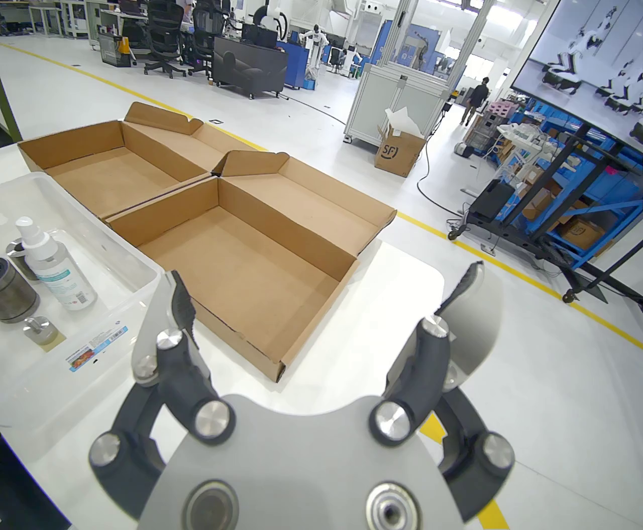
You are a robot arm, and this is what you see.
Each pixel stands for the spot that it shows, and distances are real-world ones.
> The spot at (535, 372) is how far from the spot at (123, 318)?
roughly 162.0 cm
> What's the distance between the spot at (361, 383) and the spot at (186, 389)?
roughly 30.8 cm
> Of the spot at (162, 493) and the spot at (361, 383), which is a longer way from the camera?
the spot at (361, 383)
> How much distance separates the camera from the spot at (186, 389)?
roughly 6.7 cm
